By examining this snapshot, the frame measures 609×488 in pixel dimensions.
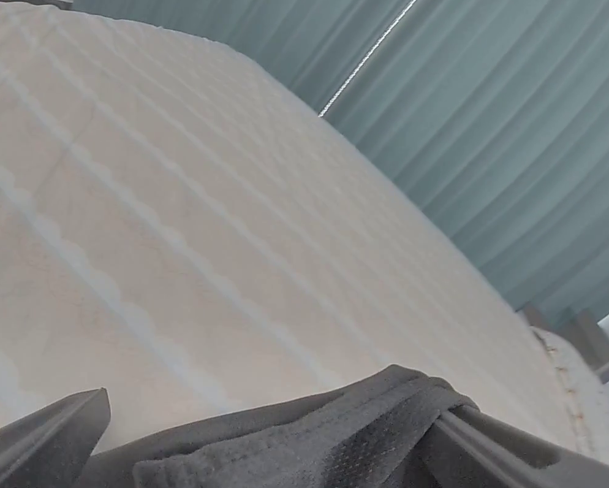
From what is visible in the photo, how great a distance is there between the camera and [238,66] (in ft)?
2.665

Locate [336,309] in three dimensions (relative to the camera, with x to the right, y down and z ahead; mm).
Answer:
(32, 65, 313)

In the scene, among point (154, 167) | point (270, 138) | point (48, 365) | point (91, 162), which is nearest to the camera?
point (48, 365)

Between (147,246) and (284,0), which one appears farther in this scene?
(284,0)

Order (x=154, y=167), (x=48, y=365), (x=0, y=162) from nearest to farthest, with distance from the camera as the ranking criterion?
(x=48, y=365) → (x=0, y=162) → (x=154, y=167)

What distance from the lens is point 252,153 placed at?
0.442m

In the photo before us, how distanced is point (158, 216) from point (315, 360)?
0.553 feet

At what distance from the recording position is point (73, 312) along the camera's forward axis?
0.463 feet

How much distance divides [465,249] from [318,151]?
3.369 ft

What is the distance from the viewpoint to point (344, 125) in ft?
4.331

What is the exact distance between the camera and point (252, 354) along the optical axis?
208 millimetres

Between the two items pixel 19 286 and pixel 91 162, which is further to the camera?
pixel 91 162

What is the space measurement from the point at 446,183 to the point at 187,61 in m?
1.120

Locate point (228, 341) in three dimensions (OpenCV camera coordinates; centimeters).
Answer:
(-4.9, 6.5, 20.2)

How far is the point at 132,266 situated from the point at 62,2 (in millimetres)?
2289

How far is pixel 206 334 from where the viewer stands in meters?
0.193

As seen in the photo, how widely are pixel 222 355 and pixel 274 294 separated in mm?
83

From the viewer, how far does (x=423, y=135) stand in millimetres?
1255

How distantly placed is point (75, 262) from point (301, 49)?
4.463 feet

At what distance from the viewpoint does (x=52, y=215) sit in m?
0.165

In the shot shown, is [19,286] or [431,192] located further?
[431,192]

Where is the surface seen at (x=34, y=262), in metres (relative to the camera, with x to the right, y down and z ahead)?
(-0.150, 0.011, 0.139)

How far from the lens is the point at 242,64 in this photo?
2.835 ft
